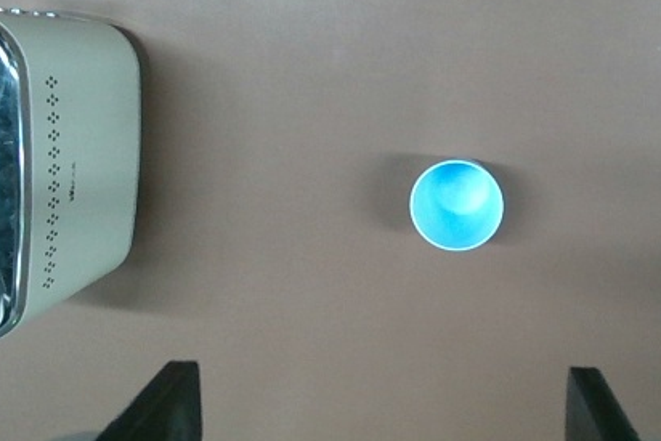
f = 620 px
In which horizontal direction must the sky-blue cup be translated to be centred in the frame?
Answer:
left
Does the sky-blue cup span more than 40 mm in width?
Answer:
yes
